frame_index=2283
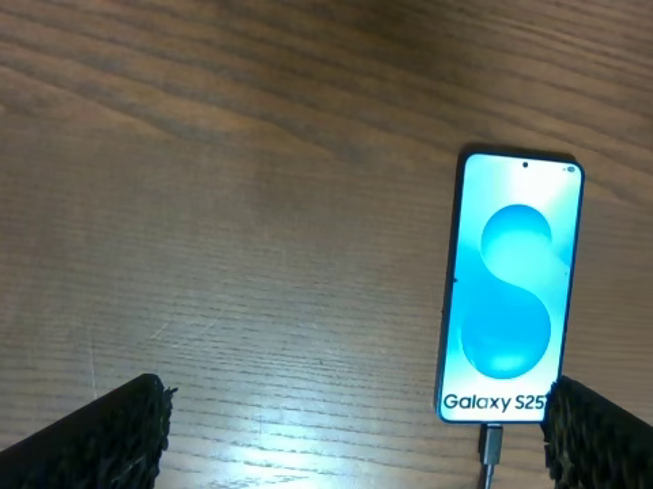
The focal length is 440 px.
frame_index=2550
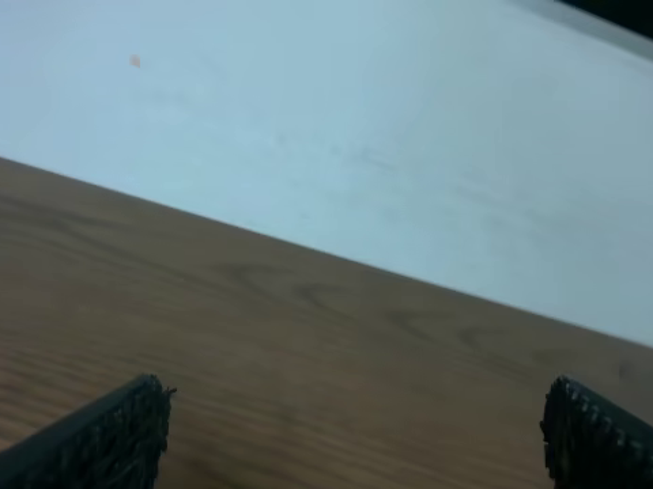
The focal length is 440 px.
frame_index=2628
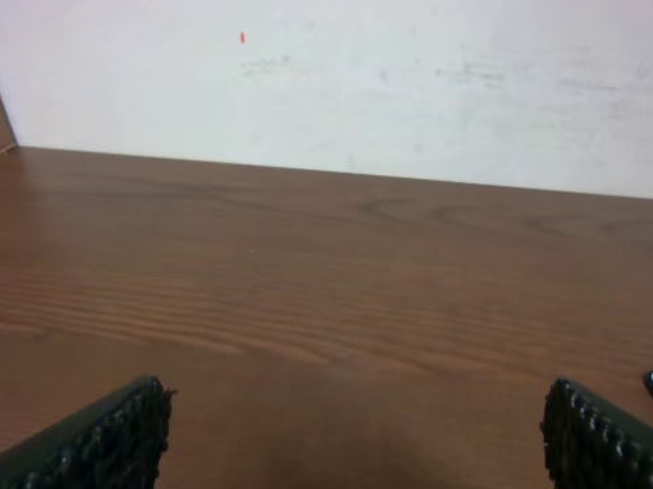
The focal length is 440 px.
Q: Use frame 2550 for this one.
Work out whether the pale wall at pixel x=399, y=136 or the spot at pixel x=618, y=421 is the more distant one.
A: It would be the pale wall at pixel x=399, y=136.
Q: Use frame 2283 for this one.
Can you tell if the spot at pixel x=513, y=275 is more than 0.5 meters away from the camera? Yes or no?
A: No
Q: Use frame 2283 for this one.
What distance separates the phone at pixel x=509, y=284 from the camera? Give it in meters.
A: 0.248 meters from the camera.
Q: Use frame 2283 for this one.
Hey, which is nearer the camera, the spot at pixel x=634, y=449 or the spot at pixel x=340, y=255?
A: The spot at pixel x=634, y=449 is nearer the lens.
